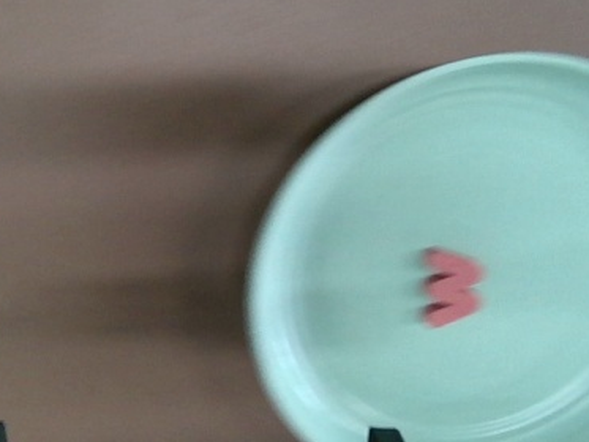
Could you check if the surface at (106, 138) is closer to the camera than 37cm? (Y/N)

Y.

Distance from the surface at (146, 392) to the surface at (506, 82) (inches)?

Approx. 8.2in.

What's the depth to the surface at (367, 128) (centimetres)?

Approx. 24.2cm.

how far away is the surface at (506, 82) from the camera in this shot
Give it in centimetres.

Approx. 24.7cm.

